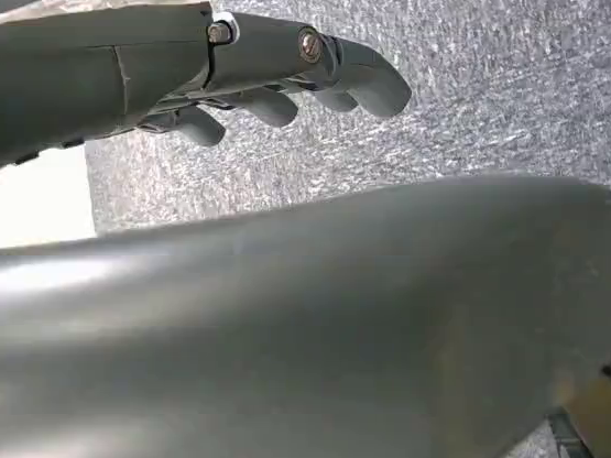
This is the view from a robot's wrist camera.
the point at (455, 48) z distance from camera: 66.1 cm
depth to the point at (383, 153): 76.0 cm
camera depth of the point at (133, 159): 137.8 cm
the point at (308, 131) depth (from camera): 87.6 cm
distance from camera to the point at (597, 84): 55.0 cm
closest to lens, the point at (329, 123) or the point at (494, 118): the point at (494, 118)
3D dist the point at (494, 118) to the point at (383, 153): 17.7 cm
